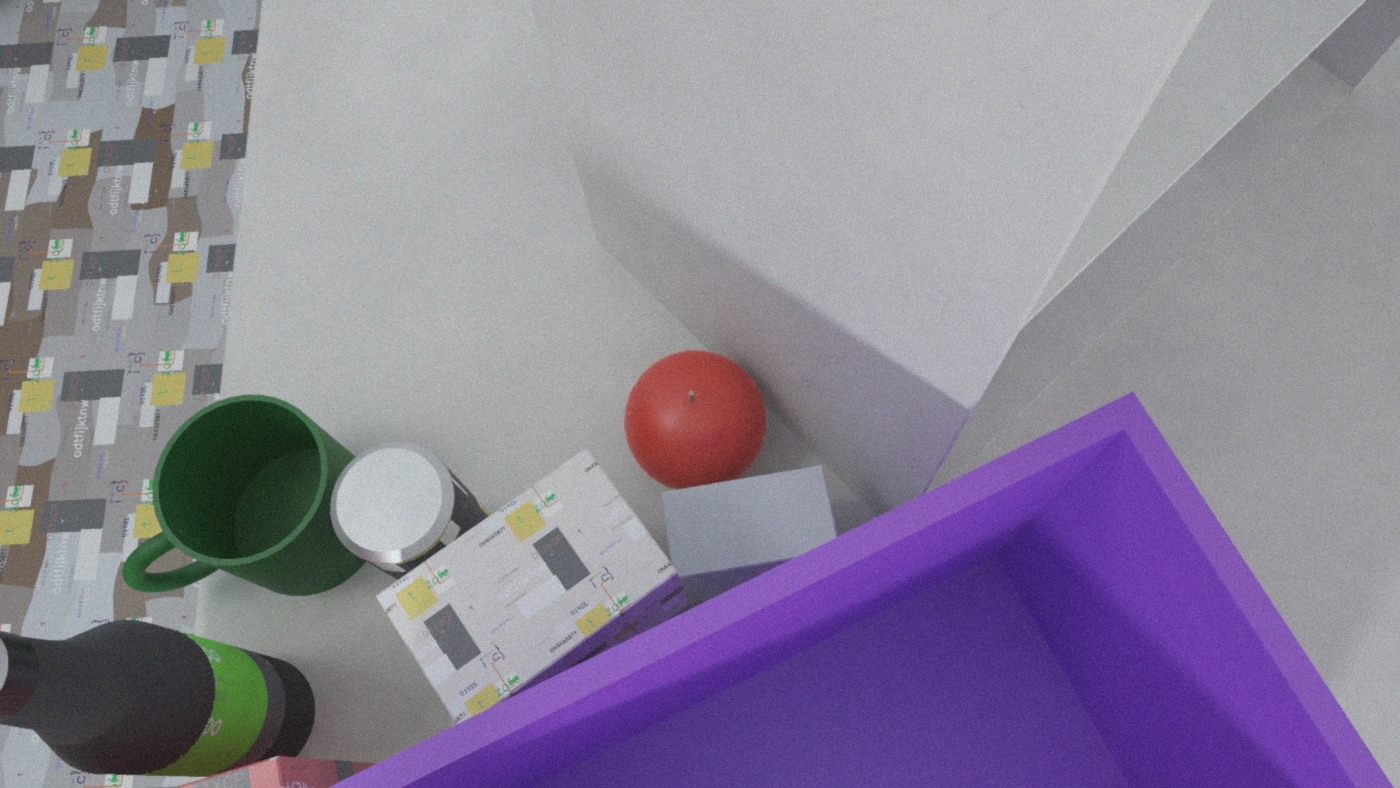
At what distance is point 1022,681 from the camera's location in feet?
1.866

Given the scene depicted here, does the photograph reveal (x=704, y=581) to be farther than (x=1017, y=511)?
Yes

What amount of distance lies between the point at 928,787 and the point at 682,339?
269 millimetres

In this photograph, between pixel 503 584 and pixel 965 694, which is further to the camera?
pixel 965 694

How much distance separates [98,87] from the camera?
4.886 ft

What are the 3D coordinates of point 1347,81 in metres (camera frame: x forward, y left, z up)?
(0.669, -0.382, 0.184)

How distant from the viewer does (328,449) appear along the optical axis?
542 millimetres

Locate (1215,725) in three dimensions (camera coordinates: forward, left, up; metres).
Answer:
(0.423, -0.193, -0.124)

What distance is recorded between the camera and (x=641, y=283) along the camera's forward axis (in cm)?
65.2

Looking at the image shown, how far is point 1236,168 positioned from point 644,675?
1.582 ft

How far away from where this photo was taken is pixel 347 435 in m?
0.631

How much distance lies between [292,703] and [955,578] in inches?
13.30

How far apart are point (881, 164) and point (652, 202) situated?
214 millimetres

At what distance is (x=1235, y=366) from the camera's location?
0.622 metres

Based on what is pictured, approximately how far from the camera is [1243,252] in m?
0.644

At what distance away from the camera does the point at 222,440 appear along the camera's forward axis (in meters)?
0.574

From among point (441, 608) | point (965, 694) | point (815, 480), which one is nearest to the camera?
point (441, 608)
